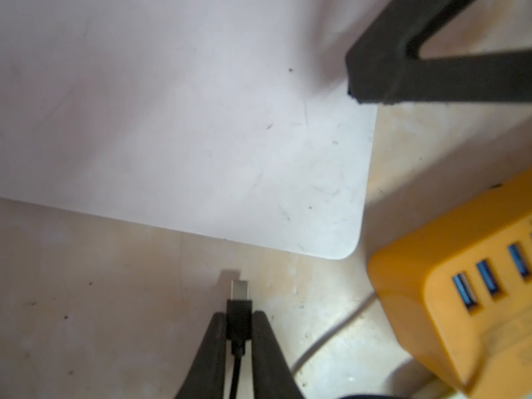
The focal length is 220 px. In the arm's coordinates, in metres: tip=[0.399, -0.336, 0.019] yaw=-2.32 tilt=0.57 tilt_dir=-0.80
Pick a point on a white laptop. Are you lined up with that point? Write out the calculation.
White laptop: pixel (157, 121)
Going straight down, the gripper lands at: (236, 323)
Error right in the image ~ -0.033 m
Error up in the image ~ 0.079 m
Image right, in the arm's axes = (cos(yaw), sin(yaw)) = (cos(-2.32), sin(-2.32)) = (-0.681, -0.732)
Image up, in the arm's axes = (-sin(yaw), cos(yaw)) = (0.732, -0.681)
Move = error right * image right + error up * image up = -0.033 * (-0.681, -0.732) + 0.079 * (0.732, -0.681) = (0.080, -0.030) m
Target = tip + move = (0.399, -0.336) + (0.080, -0.030) = (0.479, -0.366) m
Length of the move = sqrt(0.080**2 + (-0.030)**2) = 0.085 m
Lined up (within 0.02 m)? 0.085 >= 0.02, so no
